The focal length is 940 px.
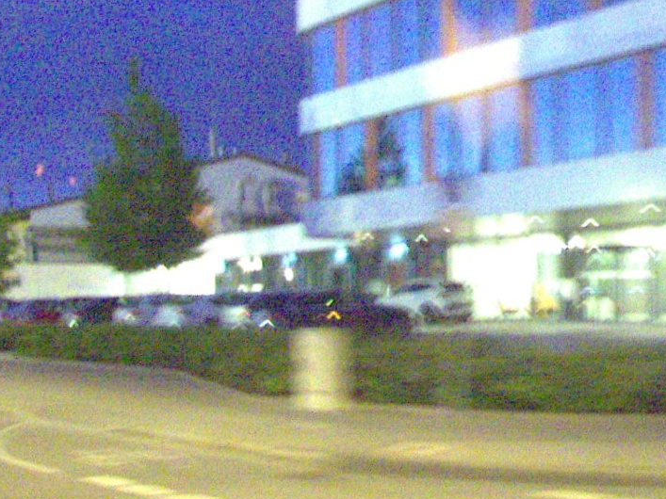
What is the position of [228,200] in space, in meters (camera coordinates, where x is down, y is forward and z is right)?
(-3.76, 77.17, -7.96)

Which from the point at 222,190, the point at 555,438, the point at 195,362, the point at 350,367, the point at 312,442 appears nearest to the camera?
the point at 555,438

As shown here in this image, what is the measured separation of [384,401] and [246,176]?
6570 centimetres

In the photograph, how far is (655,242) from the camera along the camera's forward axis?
93.2 feet

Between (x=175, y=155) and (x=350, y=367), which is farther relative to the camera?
(x=175, y=155)

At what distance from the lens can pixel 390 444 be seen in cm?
1033

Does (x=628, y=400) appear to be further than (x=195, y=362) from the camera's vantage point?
No

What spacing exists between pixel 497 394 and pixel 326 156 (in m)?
23.8

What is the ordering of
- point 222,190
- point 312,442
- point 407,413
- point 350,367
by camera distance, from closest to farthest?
point 312,442
point 407,413
point 350,367
point 222,190

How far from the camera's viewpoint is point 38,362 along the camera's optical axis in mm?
27443

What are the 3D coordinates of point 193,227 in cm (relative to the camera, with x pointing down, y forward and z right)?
(-68, 3235, -445)

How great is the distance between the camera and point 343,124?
3158 centimetres

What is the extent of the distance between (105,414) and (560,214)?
12.6 metres

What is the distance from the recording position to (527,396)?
35.2ft

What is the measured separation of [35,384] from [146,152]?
483 inches

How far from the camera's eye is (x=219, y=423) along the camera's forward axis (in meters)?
13.8

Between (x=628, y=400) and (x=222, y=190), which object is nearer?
(x=628, y=400)

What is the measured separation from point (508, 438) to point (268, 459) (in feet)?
8.66

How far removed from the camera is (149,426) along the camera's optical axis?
14.3 meters

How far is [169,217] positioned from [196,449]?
20.7m

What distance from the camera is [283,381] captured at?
49.0 ft

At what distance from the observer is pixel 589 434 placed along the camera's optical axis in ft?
32.4

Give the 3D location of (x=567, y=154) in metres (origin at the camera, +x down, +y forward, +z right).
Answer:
(-2.45, 24.29, 6.18)
